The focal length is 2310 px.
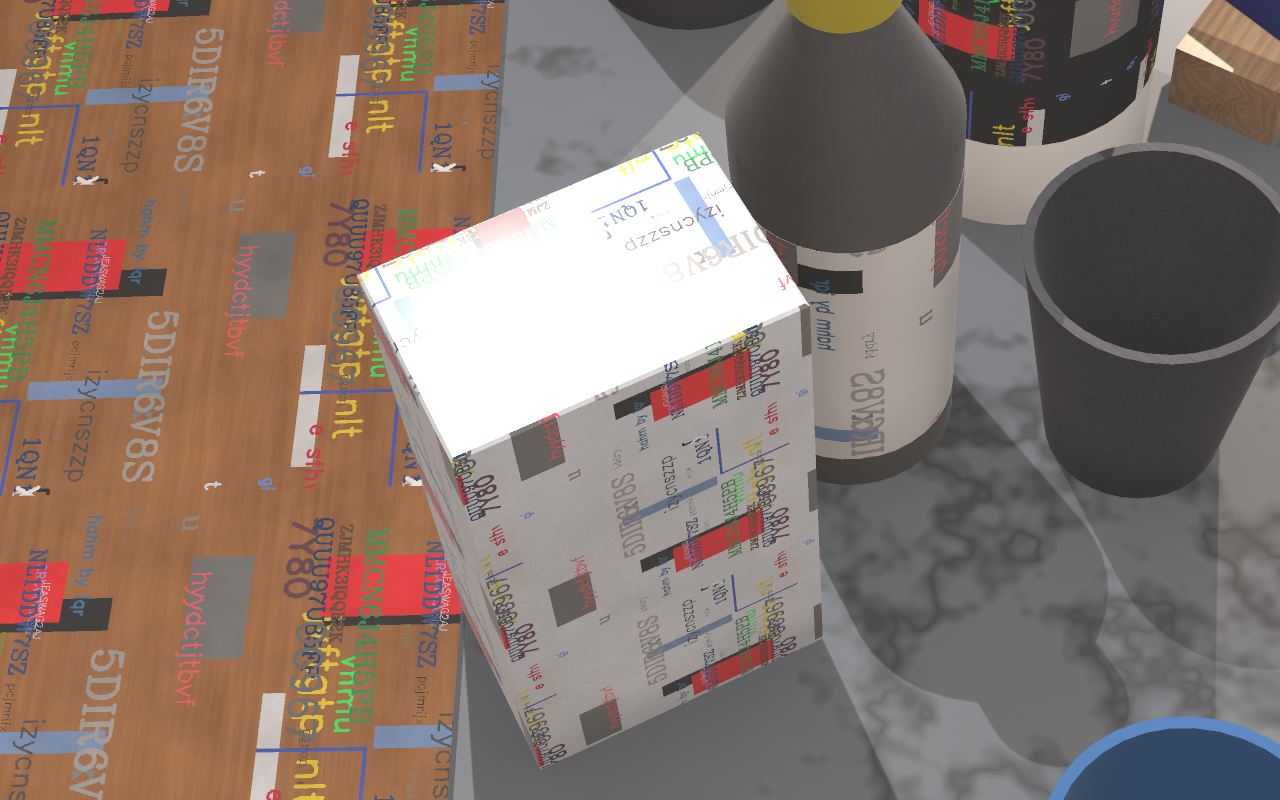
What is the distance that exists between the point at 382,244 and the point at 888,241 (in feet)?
3.328

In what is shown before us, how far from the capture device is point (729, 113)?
60.1 cm

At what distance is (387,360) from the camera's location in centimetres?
56.6

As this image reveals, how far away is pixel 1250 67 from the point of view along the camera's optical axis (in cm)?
74.1

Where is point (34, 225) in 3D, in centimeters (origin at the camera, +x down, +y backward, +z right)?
(-12.2, -161.8, -42.5)

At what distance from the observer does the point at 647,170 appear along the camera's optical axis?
0.557 m

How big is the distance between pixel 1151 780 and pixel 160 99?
1248 mm

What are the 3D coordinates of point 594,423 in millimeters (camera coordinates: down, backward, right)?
(5, -530, -10)

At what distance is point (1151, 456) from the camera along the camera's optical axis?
0.661 meters

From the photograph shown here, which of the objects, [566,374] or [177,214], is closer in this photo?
[566,374]

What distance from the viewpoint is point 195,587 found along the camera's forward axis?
1447 millimetres

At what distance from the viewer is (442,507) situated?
0.595 m

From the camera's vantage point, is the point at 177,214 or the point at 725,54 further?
the point at 177,214

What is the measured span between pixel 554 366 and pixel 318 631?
924 millimetres

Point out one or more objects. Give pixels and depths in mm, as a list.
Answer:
- cup (1150,289): 690 mm

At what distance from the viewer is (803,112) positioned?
0.575 m

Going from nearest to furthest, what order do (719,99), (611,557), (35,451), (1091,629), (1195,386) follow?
(611,557)
(1195,386)
(1091,629)
(719,99)
(35,451)

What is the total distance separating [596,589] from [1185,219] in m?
0.210
